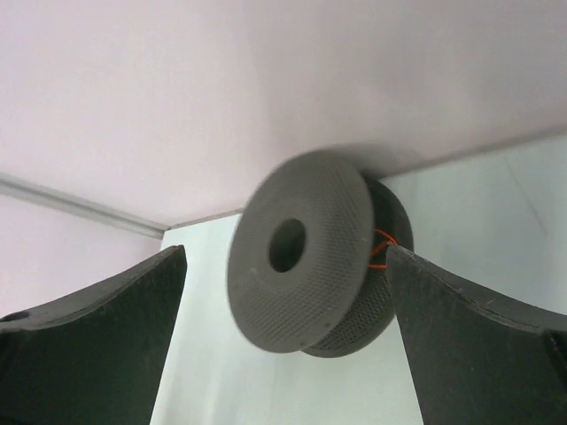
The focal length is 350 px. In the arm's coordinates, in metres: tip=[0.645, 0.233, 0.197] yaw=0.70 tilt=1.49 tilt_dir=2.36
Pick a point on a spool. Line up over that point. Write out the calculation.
Spool: pixel (306, 261)
Going straight down, the gripper lands at: (473, 325)
Gap right in the picture ≈ -0.104 m
Gap up in the picture ≈ 0.066 m
Picture right, in the arm's axes = (cos(yaw), sin(yaw)) = (cos(0.70), sin(0.70)) = (0.765, 0.644)
Picture up, in the arm's axes = (-sin(yaw), cos(yaw)) = (-0.644, 0.765)
Move = gap right * picture right + gap up * picture up = -0.104 * (0.765, 0.644) + 0.066 * (-0.644, 0.765) = (-0.122, -0.016) m
New position = tip + move = (0.645, 0.233) + (-0.122, -0.016) = (0.523, 0.217) m
Length of the move = sqrt((-0.122)^2 + (-0.016)^2) = 0.123 m
Lined up already (within 0.02 m)? 0.123 >= 0.02, so no
